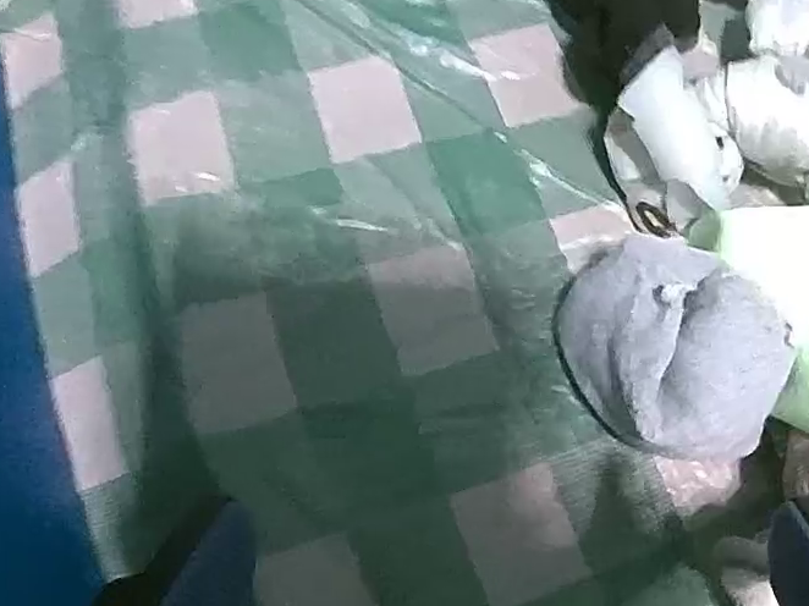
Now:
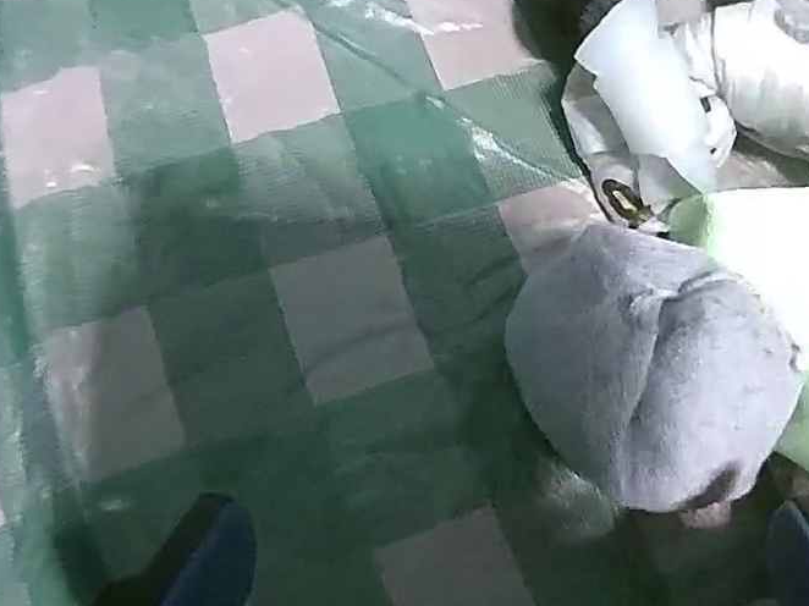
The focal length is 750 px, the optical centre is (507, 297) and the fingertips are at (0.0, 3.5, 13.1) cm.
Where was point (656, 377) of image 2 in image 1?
[681, 345]
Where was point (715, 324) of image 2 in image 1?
[727, 305]
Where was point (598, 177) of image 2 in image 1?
[632, 200]
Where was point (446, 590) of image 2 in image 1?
[508, 530]
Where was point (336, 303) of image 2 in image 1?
[420, 296]
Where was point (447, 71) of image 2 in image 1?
[510, 111]
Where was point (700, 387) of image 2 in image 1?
[716, 353]
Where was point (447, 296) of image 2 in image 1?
[510, 292]
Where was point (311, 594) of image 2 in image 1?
[395, 532]
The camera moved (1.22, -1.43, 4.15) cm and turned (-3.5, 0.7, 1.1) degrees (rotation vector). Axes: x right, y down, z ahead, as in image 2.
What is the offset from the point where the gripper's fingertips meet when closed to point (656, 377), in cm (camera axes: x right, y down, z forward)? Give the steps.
In image 1: (681, 345)
Lens distortion: small
With the camera's turn undone = (681, 345) rotated by (3.5, -0.7, -1.1) degrees = (671, 296)
Shift in y = 296 - 377 = -81 px
Pixels from centre = 296 - 297 = -1 px
Depth = (focal length * move down - pixels from centre * move ahead) / shift = (750 * (-1.43) - (-1) * 4.15) / (-81) = (-1072.5 - (-4.15)) / (-81) = -1068.35 / (-81) = 13.2 cm
Right of the camera = (x - centre x) * depth / focal length = (656 - 507) * 13.2 / 750 = 2.6 cm
Down from the camera = (y - centre y) * depth / focal length = (377 - 297) * 13.2 / 750 = 1.4 cm
From the fingertips = (right, down, depth) - fingertips = (2.6, 1.4, 13.2) - (0.0, 3.5, 13.1) = (2.6, -2.1, 0.1) cm
If I closed now, would that point be between the fingertips? no
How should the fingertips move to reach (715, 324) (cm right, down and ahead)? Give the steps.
In image 1: (727, 305)
Lens distortion: small
With the camera's turn undone = (727, 305) rotated by (3.5, -0.7, -1.1) degrees = (717, 255)
Shift in y = 255 - 324 = -69 px
Pixels from centre = 255 - 297 = -42 px
Depth = (focal length * move down - pixels from centre * move ahead) / shift = (750 * (-1.43) - (-42) * 4.15) / (-69) = (-1072.5 - (-174.3)) / (-69) = -898.2 / (-69) = 13.0 cm
Right of the camera = (x - centre x) * depth / focal length = (715 - 507) * 13.0 / 750 = 3.6 cm
Down from the camera = (y - centre y) * depth / focal length = (324 - 297) * 13.0 / 750 = 0.5 cm
From the fingertips = (right, down, depth) - fingertips = (3.6, 0.5, 13.0) - (0.0, 3.5, 13.1) = (3.6, -3.0, -0.1) cm
If I closed now, would that point be between the fingertips? no
